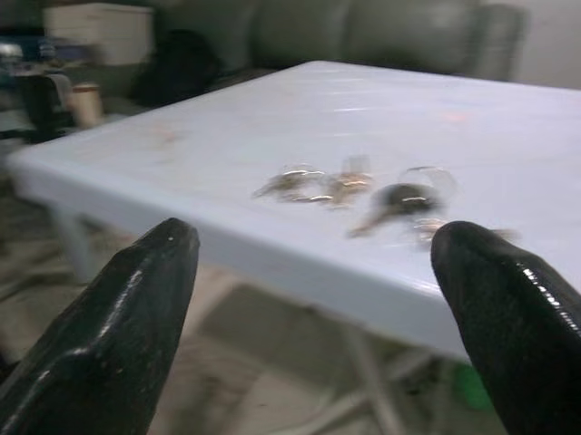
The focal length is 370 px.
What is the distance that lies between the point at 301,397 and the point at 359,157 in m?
0.75

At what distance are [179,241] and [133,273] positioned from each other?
0.63 inches

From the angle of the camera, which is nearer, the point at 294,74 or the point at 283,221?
the point at 283,221

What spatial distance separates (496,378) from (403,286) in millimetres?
140

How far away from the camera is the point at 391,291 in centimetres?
21.6

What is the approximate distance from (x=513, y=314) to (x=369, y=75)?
2.641 ft

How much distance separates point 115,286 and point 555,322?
0.245 feet

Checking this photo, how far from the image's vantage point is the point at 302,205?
11.10 inches

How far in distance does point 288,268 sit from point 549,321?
19.3cm

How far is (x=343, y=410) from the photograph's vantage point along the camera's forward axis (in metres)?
0.69

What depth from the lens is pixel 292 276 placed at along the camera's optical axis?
0.813ft

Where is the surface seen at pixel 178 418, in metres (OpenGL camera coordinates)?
(-0.260, -0.477, -0.859)

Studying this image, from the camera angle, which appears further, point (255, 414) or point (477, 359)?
point (255, 414)

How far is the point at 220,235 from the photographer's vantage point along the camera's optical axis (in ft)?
0.87

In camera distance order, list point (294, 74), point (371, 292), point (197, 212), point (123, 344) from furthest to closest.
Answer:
point (294, 74)
point (197, 212)
point (371, 292)
point (123, 344)

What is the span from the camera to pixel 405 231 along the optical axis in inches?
9.77

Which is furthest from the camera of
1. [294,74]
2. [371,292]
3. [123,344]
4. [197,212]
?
[294,74]

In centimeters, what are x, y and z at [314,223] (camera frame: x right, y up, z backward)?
(1.7, -0.7, -26.0)

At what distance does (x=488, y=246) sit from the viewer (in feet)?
0.26

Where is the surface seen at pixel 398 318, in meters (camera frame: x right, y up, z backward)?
(0.064, -0.063, -0.219)

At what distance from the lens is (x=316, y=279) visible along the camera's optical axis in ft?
0.79

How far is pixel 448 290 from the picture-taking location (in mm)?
93

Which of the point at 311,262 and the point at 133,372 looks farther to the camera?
the point at 311,262
